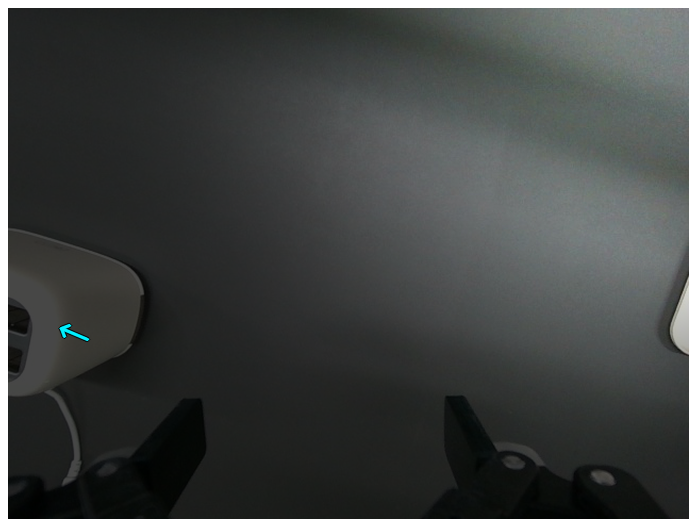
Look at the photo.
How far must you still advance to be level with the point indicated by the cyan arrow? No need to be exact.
The point indicated by the cyan arrow is 24 cm ahead.

